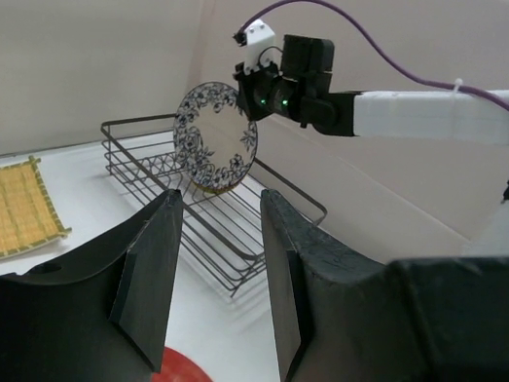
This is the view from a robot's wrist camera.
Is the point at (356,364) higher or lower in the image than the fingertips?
lower
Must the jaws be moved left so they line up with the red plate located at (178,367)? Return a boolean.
true
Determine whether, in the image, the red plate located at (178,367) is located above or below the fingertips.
below
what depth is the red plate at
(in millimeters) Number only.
453
